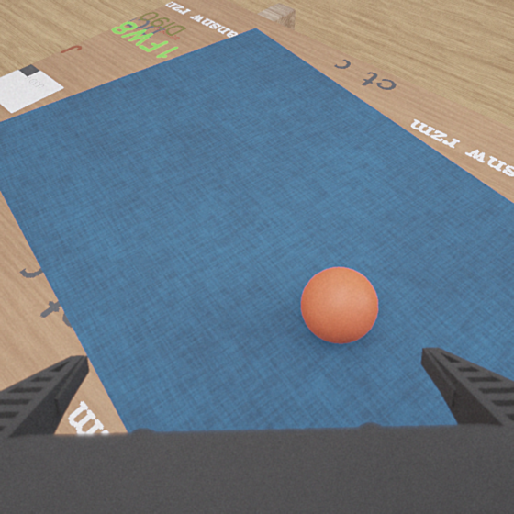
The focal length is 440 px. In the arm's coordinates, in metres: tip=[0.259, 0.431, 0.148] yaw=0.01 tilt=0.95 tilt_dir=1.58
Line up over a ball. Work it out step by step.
Ball: pixel (339, 305)
Where the gripper would land if it went straight down: (257, 454)
Gap right in the image ≈ 0.044 m
Gap up in the image ≈ 0.063 m
Image right, in the arm's axes = (cos(yaw), sin(yaw)) = (cos(0.01), sin(0.01)) = (1.000, 0.010)
Image up, in the arm's axes = (-sin(yaw), cos(yaw)) = (-0.010, 1.000)
Move = gap right · image right + gap up · image up = 0.044 · (1.000, 0.010) + 0.063 · (-0.010, 1.000) = (0.043, 0.063) m
Goal = tip + move = (0.259, 0.431) + (0.043, 0.063) = (0.302, 0.494) m
Distance to move = √(0.043² + 0.063²) = 0.076 m
Already lined up (within 0.02 m)? 0.076 ≥ 0.02, so no
